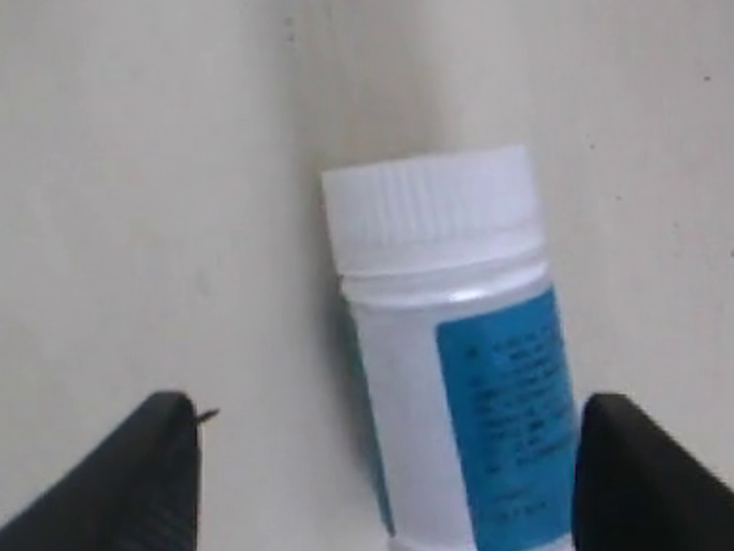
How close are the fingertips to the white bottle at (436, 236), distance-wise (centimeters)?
4.3 centimeters.
